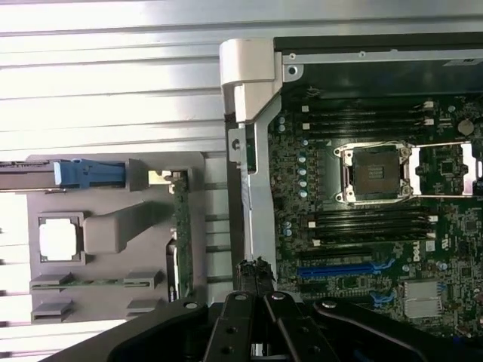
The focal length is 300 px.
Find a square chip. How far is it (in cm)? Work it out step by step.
Location: (376, 173)
Endpoints: (353, 174), (399, 171)
Size in pixels = √((399 - 353)² + (174 - 171)²) = 46 px
Real size ≈ 5.7 cm
Depth = focal length · real size / size in pixels = 300 · 5.7 / 46 = 37.2 cm
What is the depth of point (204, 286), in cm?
37.6
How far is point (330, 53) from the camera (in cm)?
20.7
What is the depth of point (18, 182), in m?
0.21
